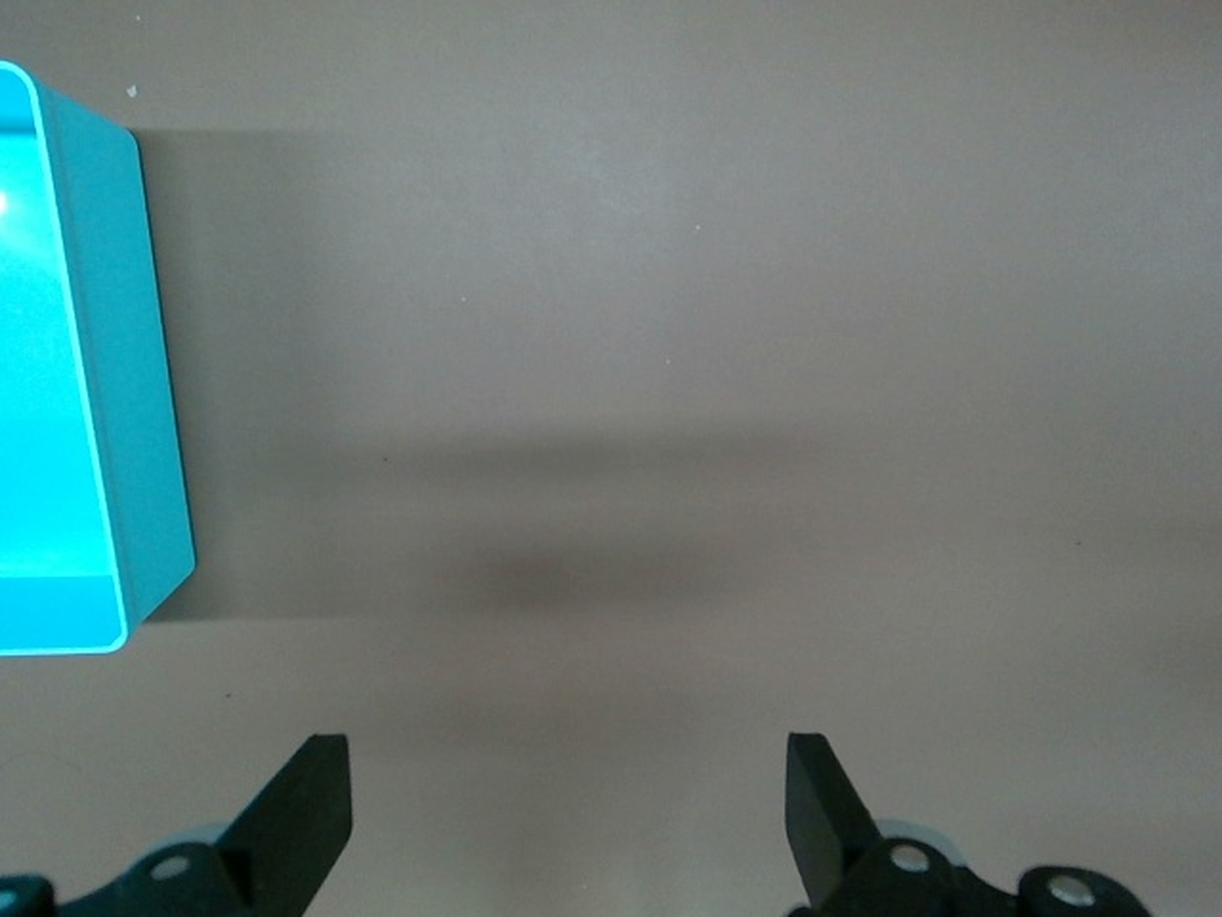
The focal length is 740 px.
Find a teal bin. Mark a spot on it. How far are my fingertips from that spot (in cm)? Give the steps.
Where the fingertips would meet: at (570, 746), depth ≈ 16.4 cm
Teal bin: at (65, 549), depth ≈ 53.1 cm
Forward = object depth - fingertip depth = 53.1 - 16.4 = 36.7 cm
Right of the fingertips ≈ -38.9 cm
Down from the fingertips ≈ -0.3 cm
Total distance = √(forward² + right² + down²) = √(36.7² + (-38.9)² + (-0.3)²) = 53.5 cm
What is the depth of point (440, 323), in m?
0.507
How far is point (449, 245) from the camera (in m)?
0.495
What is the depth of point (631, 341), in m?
0.515
